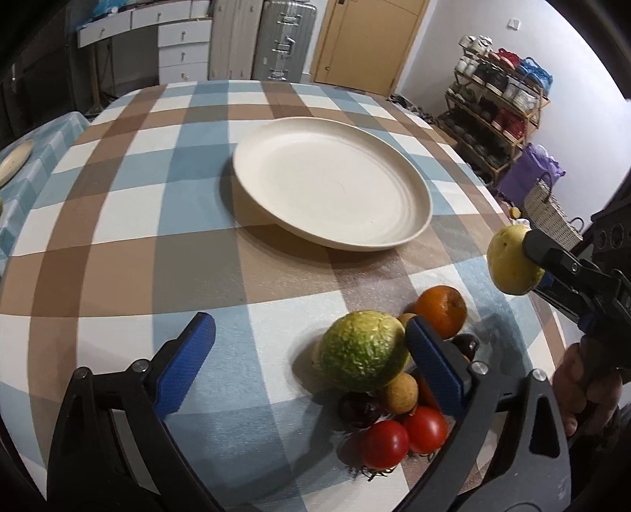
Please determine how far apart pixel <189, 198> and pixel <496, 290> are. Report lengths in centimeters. 33.0cm
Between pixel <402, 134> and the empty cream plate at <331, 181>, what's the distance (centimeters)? 24.8cm
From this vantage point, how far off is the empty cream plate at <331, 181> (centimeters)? 24.0cm
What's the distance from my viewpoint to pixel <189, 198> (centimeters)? 19.3cm
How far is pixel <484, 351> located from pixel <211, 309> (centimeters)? 22.9cm
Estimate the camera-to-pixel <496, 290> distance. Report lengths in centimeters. 21.0cm
